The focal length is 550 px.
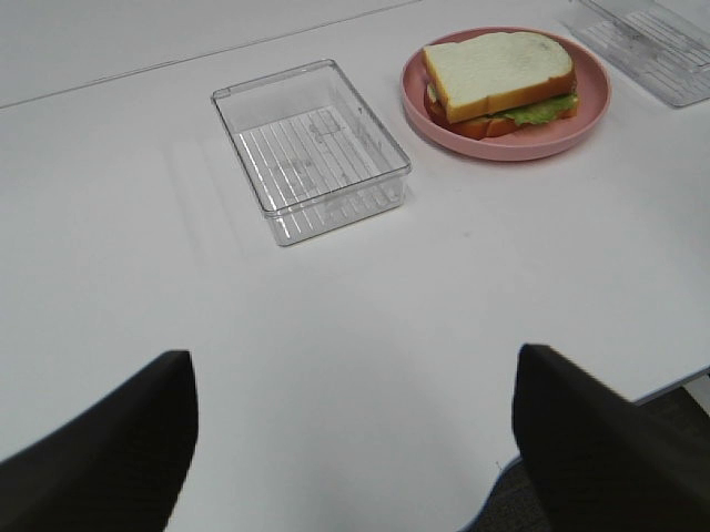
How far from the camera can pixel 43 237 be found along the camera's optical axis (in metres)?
0.493

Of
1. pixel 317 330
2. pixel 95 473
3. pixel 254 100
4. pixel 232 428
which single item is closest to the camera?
pixel 95 473

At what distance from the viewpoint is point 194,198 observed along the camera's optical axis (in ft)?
1.693

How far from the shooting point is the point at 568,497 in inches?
3.80

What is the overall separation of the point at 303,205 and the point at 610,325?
24.9 centimetres

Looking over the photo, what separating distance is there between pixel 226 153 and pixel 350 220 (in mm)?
163

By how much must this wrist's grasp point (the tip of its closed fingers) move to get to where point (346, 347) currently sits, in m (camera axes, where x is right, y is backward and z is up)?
(-0.004, -0.283, -0.046)

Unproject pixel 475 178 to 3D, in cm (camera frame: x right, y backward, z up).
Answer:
(11.5, -51.4, 5.9)

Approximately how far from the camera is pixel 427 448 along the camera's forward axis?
1.157 feet

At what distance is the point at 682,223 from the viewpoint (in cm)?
46.6

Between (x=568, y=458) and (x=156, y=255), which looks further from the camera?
(x=156, y=255)

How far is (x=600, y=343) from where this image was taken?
396mm

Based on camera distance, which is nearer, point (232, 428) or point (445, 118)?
point (232, 428)

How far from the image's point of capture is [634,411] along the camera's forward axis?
0.292 feet

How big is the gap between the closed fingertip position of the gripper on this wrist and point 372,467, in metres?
0.252

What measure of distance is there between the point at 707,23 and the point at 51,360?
0.788 m

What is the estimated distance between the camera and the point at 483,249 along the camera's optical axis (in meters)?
0.458

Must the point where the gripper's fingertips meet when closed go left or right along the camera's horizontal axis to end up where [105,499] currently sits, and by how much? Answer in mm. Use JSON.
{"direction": "left", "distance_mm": 35}

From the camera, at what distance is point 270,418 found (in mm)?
372

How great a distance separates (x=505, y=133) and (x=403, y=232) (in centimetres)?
15.9

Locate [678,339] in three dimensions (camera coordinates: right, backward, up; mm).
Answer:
(232, -395, -70)

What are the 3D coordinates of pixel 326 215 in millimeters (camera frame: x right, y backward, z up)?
(-22, -465, 22)

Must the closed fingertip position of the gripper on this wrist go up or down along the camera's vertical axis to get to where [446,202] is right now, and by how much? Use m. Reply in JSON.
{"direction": "up", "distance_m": 0.068}

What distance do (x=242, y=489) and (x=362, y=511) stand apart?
2.97 inches

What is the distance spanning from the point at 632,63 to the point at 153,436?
656mm

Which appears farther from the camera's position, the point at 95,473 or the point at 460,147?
the point at 460,147

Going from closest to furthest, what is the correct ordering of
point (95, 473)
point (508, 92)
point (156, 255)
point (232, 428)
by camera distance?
point (95, 473), point (232, 428), point (156, 255), point (508, 92)
